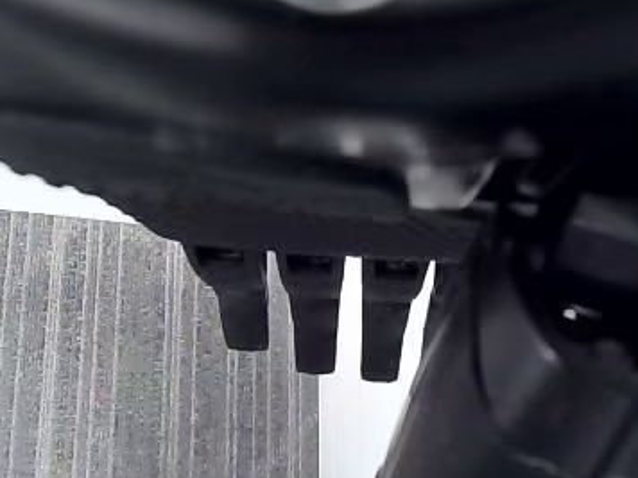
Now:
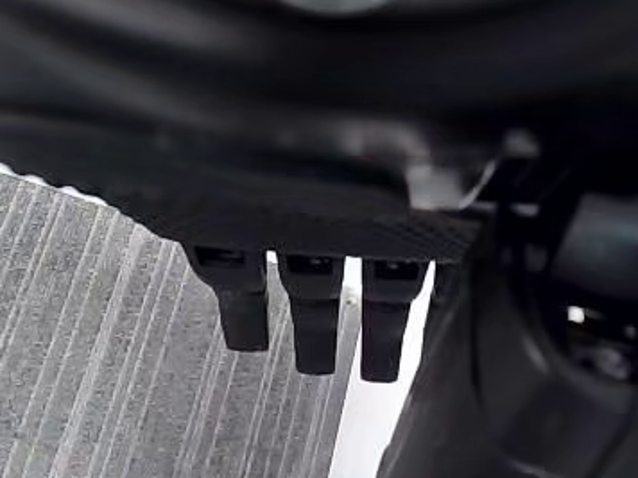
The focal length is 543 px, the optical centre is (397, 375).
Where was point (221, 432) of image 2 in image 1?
[197, 421]
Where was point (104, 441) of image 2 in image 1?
[80, 456]
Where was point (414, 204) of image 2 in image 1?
on the gripper
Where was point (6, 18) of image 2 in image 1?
on the gripper
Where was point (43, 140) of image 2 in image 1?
on the gripper
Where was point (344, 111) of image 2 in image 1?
on the gripper
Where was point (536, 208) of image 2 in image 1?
on the gripper
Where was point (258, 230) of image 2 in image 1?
on the gripper
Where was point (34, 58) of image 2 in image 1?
on the gripper
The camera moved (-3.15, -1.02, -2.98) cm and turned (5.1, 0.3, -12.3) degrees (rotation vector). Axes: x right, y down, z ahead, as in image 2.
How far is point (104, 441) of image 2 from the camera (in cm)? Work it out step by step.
Match in image 1: (80, 456)
Lens distortion: small
Without the rotation = (80, 456) rotated by (-5.1, -0.3, 12.3) degrees = (57, 435)
Shift in x = 57 - 104 = -47 px
Pixels from centre = 57 - 397 = -340 px
Depth = (focal length · move right - pixels from centre · move ahead) / shift = (543 · (-3.15) - (-340) · (-2.98)) / (-47) = (-1710.45 - 1013.2) / (-47) = -2723.65 / (-47) = 58.0 cm
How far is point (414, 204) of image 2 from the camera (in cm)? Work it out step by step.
Match in image 1: it moves with the camera, so can't triangulate
Depth by eye ≈ 5.8 cm
